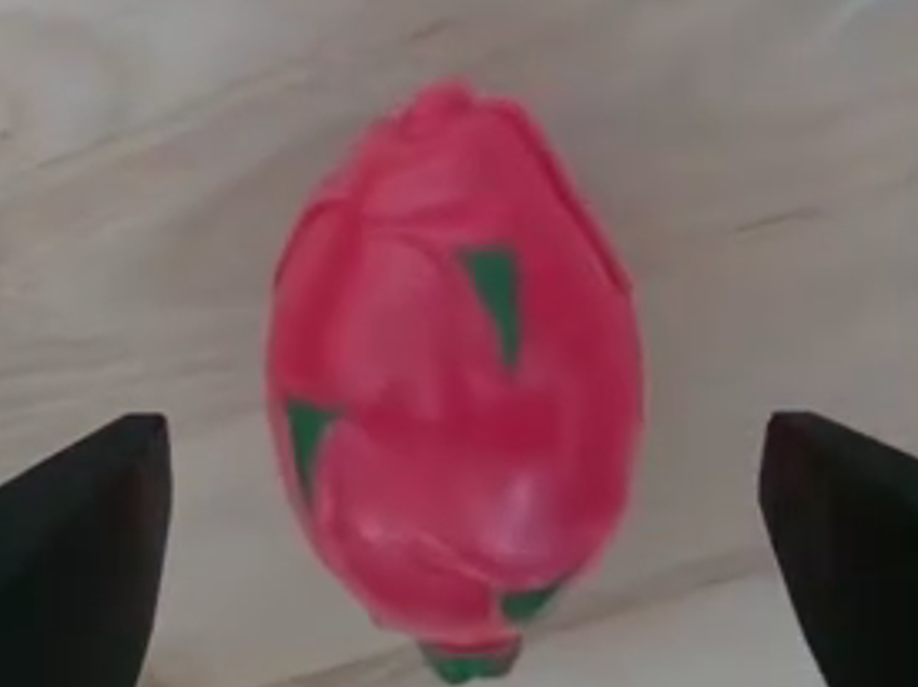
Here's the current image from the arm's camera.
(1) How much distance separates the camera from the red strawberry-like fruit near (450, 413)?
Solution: Close to 11.9cm.
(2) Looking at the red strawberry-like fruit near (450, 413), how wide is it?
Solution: Approximately 5.2cm.
